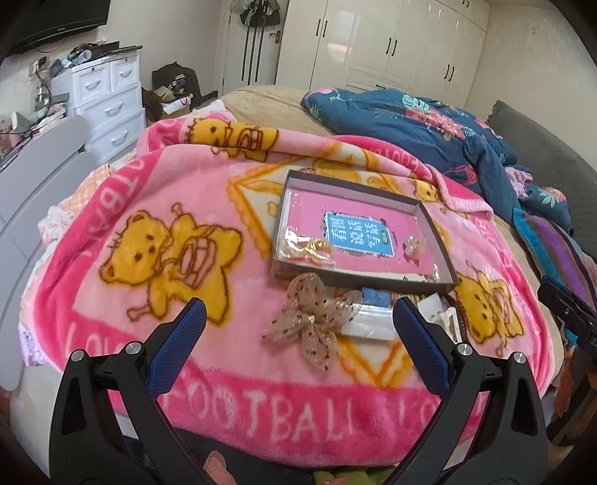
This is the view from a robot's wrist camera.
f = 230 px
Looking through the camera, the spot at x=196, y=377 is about 0.187m away.
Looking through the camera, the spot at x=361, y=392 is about 0.207m away.
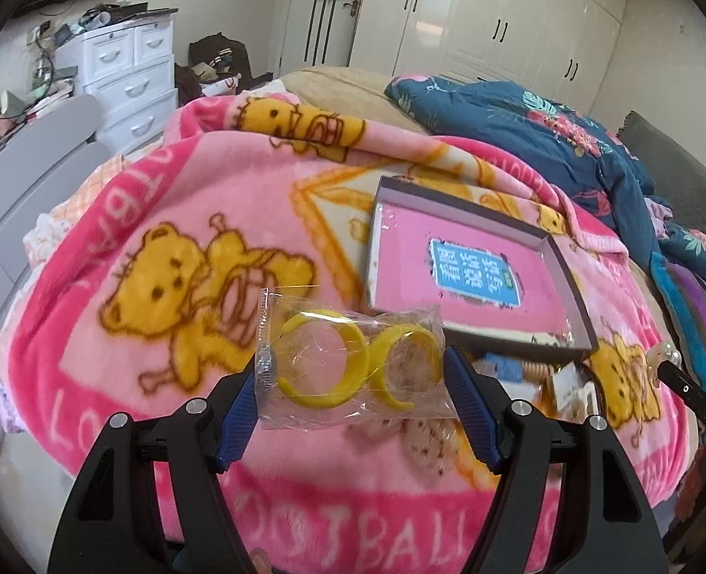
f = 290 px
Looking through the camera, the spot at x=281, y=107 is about 0.387m away.
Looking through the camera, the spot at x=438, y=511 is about 0.164m away.
